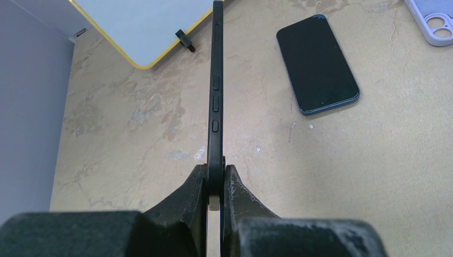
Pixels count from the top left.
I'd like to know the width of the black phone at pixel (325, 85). Close to 7.0 centimeters.
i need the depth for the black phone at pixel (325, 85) I'd say 27.8 centimeters.
